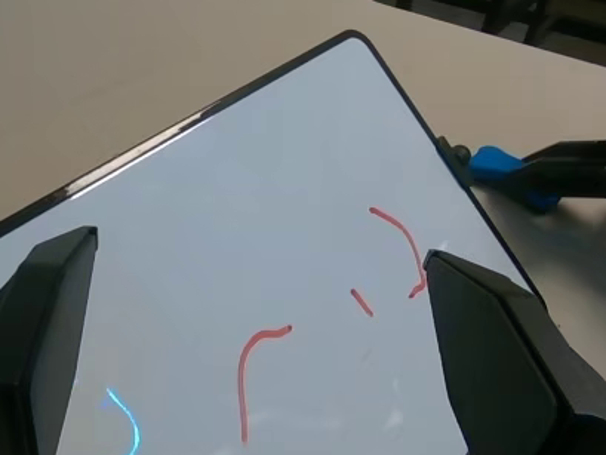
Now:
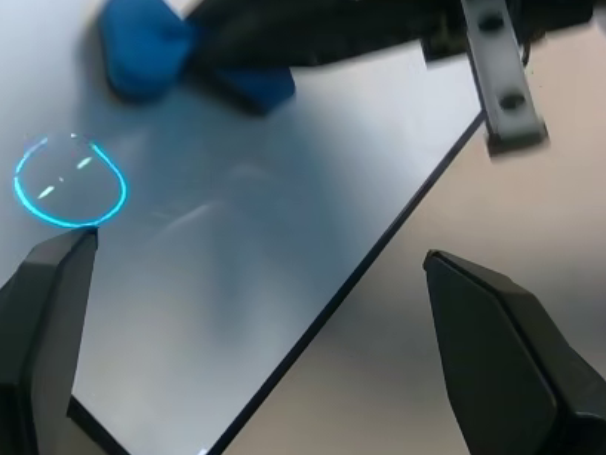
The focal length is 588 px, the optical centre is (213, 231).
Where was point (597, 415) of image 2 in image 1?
on the gripper
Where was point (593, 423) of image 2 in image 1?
on the gripper
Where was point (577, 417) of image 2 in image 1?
on the gripper
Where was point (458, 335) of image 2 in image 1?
on the gripper
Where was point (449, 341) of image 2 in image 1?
on the gripper
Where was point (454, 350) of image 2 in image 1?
on the gripper
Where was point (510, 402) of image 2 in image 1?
on the gripper
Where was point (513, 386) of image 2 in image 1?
on the gripper
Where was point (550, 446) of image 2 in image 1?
on the gripper
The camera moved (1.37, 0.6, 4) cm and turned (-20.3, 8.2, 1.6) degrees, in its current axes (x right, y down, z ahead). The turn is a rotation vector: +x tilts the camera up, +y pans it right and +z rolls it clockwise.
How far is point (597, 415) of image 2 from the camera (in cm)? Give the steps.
Same point in image 1: it moves with the camera, so can't triangulate
Estimated depth ≈ 7.6 cm
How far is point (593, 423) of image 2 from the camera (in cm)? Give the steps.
Same point in image 1: it moves with the camera, so can't triangulate
Estimated depth ≈ 7.6 cm
